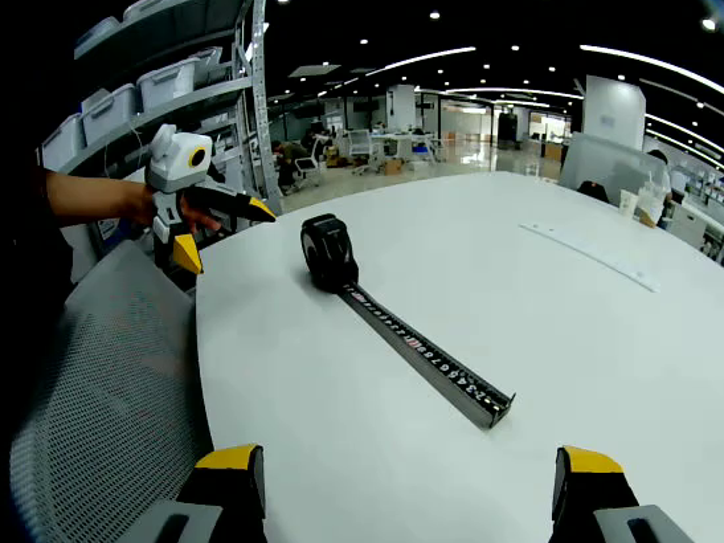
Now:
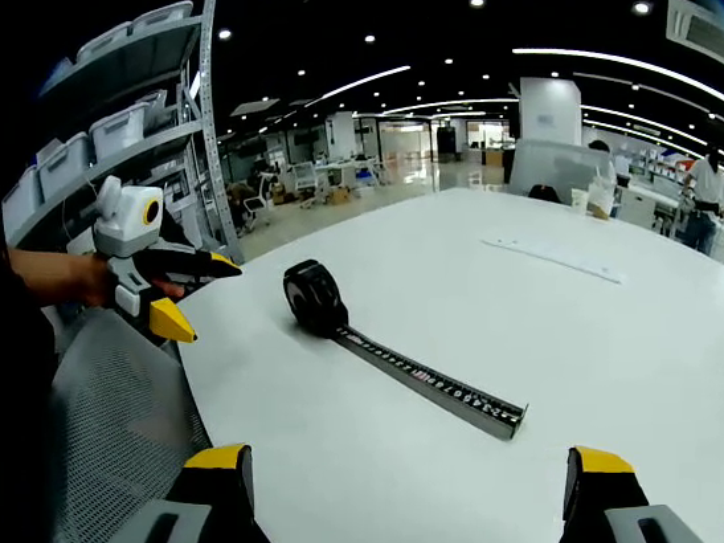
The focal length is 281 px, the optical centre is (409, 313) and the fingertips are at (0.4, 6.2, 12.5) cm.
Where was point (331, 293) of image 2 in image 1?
[342, 248]
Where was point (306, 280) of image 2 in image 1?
[320, 232]
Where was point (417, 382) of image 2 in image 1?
[407, 348]
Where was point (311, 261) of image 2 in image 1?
[329, 215]
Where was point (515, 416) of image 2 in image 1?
[499, 404]
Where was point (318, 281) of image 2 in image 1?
[330, 235]
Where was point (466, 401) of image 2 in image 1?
[451, 378]
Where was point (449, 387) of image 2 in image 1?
[437, 359]
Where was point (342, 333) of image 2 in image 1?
[348, 289]
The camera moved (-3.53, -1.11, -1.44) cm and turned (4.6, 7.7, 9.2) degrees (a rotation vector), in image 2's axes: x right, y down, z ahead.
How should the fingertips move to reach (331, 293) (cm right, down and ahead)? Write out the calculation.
Match in image 1: (342, 248)
Lens distortion: small
Corrected for the turn = (342, 248) rotated by (-4.6, -7.7, -9.2) degrees = (294, 284)
Parallax in x = 294 - 331 = -37 px
Pixels from centre = 294 - 409 = -115 px
Depth = (focal length * move right - pixels from centre * move ahead) / parallax = (281 * (-3.53) - (-115) * (-1.44)) / (-37) = (-991.93 - 165.6) / (-37) = -1157.53 / (-37) = 31.3 cm
Right of the camera ~ -9.0 cm
Down from the camera ~ -2.3 cm
Offset = (right, down, depth) - fingertips = (-9.0, -2.3, 31.3) - (0.4, 6.2, 12.5) = (-9.4, -8.5, 18.8) cm
Would closing now pinch that exact spot? no
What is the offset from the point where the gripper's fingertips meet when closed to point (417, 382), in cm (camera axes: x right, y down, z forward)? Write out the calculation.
Match in image 1: (407, 348)
Lens distortion: small
Corrected for the turn = (407, 348) rotated by (-4.6, -7.7, -9.2) degrees = (376, 374)
Parallax in x = 376 - 417 = -41 px
Pixels from centre = 376 - 409 = -33 px
Depth = (focal length * move right - pixels from centre * move ahead) / parallax = (281 * (-3.53) - (-33) * (-1.44)) / (-41) = (-991.93 - 47.52) / (-41) = -1039.45 / (-41) = 25.4 cm
Right of the camera ~ 0.7 cm
Down from the camera ~ 6.4 cm
Offset = (right, down, depth) - fingertips = (0.7, 6.4, 25.4) - (0.4, 6.2, 12.5) = (0.3, 0.2, 12.9) cm
Would closing now pinch that exact spot? no
